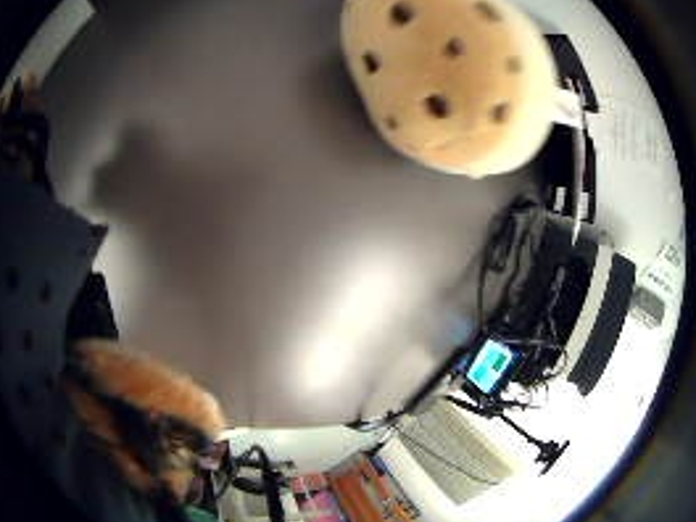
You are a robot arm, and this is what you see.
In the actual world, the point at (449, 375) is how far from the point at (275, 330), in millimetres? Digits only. 336
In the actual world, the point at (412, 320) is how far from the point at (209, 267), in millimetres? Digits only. 187
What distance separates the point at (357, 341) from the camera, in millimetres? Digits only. 173
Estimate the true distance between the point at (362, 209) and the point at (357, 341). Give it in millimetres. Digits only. 114
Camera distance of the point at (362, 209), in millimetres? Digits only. 127
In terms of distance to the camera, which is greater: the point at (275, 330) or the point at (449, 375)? point at (449, 375)
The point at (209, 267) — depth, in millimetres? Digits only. 93
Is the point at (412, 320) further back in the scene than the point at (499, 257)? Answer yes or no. no
